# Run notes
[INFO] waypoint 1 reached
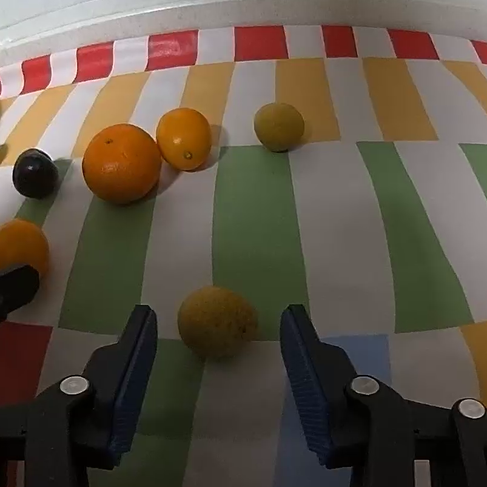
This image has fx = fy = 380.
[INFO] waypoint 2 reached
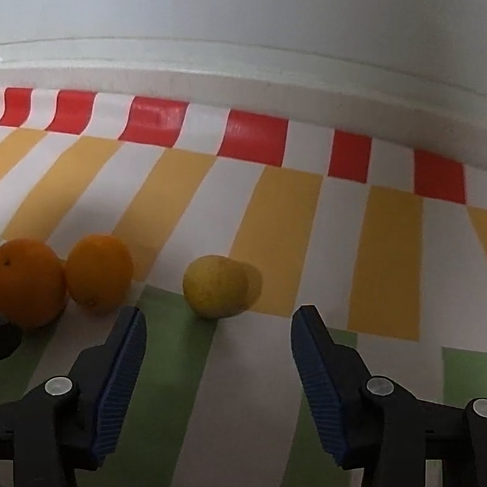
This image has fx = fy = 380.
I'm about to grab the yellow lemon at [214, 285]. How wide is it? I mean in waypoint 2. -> 1.1 in
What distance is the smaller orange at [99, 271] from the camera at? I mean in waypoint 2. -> 6.0 in
